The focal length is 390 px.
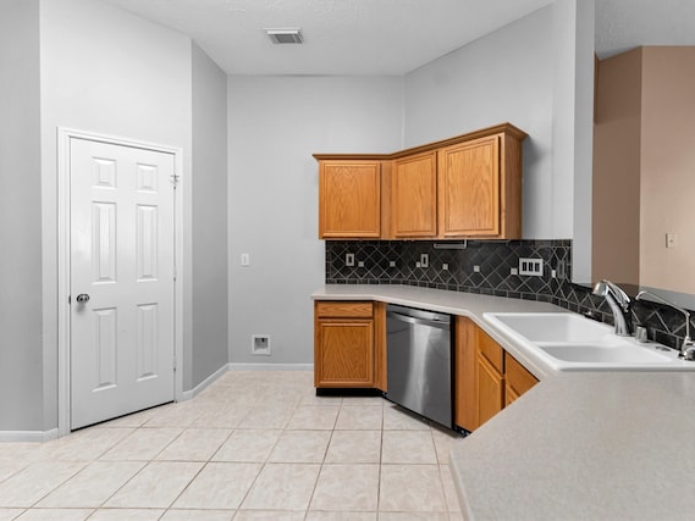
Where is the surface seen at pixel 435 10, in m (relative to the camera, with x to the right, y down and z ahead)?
(0.64, -1.82, 2.81)

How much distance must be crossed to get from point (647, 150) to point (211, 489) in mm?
2572

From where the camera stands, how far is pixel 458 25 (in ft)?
9.78

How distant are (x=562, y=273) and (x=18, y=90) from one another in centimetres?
366

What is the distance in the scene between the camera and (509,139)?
2.66m

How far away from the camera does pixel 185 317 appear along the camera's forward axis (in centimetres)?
328

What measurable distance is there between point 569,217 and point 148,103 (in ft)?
10.4

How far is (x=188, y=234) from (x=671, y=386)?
3.21 metres

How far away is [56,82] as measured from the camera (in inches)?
103

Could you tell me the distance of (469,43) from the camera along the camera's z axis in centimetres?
323

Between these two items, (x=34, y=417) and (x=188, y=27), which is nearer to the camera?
(x=34, y=417)

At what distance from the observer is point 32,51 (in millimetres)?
2545

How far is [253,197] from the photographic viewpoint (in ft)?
13.1

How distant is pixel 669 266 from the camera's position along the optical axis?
1.44 metres

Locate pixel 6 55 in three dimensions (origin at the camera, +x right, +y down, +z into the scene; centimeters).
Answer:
(-213, -129, 253)

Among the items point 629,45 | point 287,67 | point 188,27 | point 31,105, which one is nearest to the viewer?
point 629,45

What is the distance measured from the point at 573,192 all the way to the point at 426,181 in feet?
3.61

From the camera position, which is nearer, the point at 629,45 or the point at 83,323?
the point at 629,45

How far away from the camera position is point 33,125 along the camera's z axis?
255 centimetres

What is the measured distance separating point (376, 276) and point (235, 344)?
160 cm

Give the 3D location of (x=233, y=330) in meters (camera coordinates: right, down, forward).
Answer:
(-1.15, 0.71, 4.01)

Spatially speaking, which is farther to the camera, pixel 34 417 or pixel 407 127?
pixel 407 127

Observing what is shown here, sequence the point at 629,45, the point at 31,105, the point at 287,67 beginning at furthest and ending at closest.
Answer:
the point at 287,67 → the point at 31,105 → the point at 629,45
